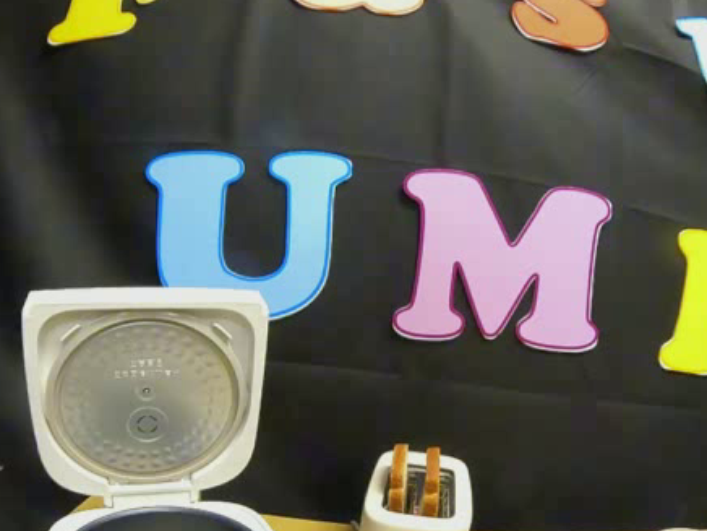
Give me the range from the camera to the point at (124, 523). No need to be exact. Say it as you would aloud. four hundred twenty-two millimetres
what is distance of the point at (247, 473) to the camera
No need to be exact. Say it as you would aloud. seven hundred sixty-nine millimetres
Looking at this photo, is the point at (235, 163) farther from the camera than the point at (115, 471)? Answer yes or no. yes
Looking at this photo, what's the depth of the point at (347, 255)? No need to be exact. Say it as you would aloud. eight hundred nine millimetres
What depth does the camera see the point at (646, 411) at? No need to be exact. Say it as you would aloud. seven hundred ninety-two millimetres
